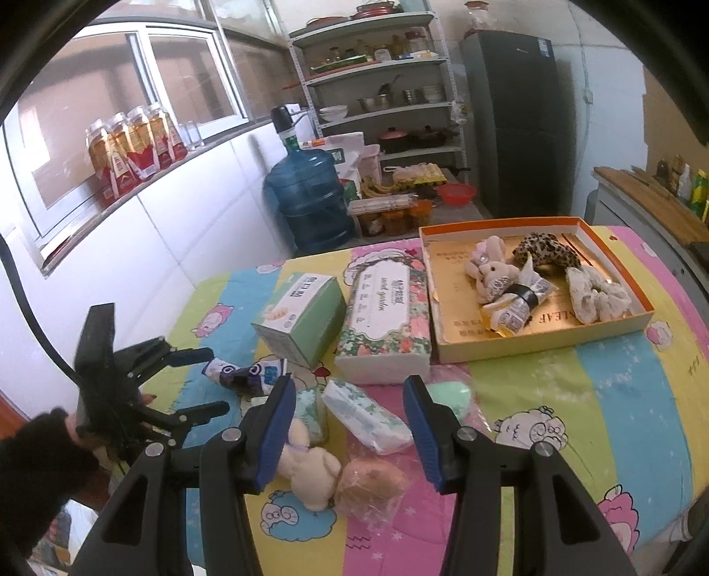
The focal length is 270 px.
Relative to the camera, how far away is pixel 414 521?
166 millimetres

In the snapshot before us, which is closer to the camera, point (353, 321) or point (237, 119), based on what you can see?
point (353, 321)

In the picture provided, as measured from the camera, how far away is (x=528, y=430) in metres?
0.187

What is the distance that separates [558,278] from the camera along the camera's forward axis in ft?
0.932

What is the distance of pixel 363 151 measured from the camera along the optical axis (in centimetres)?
119.7

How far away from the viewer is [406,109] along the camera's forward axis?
145.4cm

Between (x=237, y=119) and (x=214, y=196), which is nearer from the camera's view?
(x=214, y=196)

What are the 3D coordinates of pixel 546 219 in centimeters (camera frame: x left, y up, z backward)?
(-32.0, 14.7, -34.4)

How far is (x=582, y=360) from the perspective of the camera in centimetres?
20.8

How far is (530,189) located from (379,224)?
1407 mm

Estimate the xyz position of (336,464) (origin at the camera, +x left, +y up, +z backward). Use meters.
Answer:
(0.012, -0.121, -0.188)

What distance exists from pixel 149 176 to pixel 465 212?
1.104 metres

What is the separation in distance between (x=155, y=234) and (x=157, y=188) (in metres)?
0.109

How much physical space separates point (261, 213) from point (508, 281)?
85.5 centimetres

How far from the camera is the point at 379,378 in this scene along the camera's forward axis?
0.255m

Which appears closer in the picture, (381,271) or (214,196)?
(381,271)

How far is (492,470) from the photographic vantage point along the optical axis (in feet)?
0.190

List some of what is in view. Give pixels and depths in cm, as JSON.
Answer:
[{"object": "floral box", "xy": [385, 319], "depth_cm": 25.0}, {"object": "cream plush toy", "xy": [310, 469], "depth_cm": 18.8}, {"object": "striped cartoon cloth", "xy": [554, 390], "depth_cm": 20.2}, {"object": "green-patterned tissue pack", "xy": [365, 416], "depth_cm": 19.3}, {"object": "orange tray", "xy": [540, 336], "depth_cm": 21.7}]
